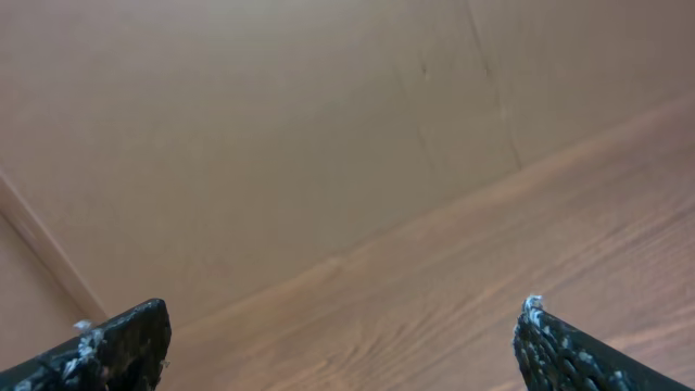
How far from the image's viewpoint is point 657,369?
250 millimetres

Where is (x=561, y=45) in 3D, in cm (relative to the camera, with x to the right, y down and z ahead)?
(35.6, -25.2, 58.4)

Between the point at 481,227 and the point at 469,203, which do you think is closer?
the point at 481,227

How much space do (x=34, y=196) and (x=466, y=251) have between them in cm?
71.2

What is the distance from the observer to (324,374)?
39.3 cm

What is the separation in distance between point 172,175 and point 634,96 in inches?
32.21

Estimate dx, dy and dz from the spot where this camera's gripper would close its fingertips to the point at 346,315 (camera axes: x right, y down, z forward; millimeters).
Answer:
(-1, 127, 380)

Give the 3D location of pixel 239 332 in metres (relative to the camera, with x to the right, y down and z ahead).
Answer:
(-0.174, 0.218, 0.559)

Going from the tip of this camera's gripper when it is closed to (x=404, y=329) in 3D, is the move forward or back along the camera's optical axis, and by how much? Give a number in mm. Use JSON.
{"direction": "forward", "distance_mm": 305}

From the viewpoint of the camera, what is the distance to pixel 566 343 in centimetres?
7.5

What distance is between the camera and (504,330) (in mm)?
338

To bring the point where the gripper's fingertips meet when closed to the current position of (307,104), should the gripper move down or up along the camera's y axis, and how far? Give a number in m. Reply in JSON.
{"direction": "up", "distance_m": 0.184}

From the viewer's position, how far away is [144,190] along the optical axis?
0.60 metres

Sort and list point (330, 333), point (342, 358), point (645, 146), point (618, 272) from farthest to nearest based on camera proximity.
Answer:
1. point (645, 146)
2. point (330, 333)
3. point (342, 358)
4. point (618, 272)

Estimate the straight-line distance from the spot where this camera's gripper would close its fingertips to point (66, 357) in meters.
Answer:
0.06

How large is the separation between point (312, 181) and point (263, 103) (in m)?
0.15

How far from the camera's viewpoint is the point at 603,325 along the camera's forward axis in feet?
0.98

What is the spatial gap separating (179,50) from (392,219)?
0.45m

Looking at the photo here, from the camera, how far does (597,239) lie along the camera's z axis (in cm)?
39.0

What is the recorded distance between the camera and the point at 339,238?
648 mm

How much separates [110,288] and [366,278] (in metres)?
0.48

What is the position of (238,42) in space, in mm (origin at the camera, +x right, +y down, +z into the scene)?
(-173, -241, 552)

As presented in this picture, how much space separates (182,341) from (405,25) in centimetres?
65.6

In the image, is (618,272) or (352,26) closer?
(618,272)

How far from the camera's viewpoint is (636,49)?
0.59 meters

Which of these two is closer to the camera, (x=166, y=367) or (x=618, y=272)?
(x=618, y=272)

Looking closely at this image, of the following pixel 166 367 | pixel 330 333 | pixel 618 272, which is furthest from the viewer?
pixel 166 367
